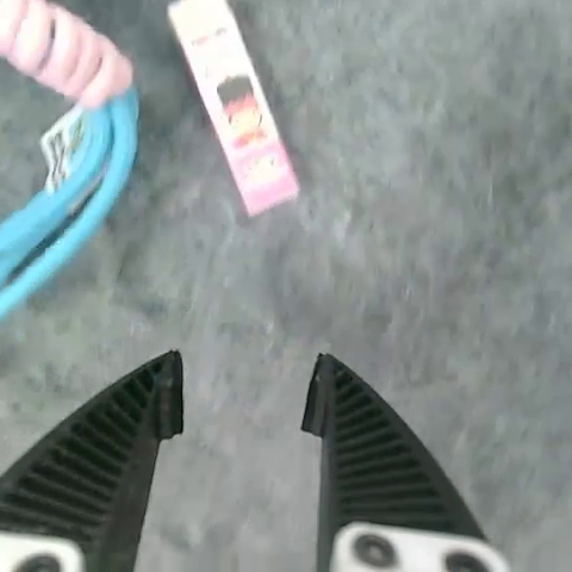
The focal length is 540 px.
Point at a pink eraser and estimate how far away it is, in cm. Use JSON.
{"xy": [205, 24], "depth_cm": 15.0}
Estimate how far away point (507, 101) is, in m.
0.175
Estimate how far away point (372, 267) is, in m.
0.181
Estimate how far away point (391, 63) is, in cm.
16.8
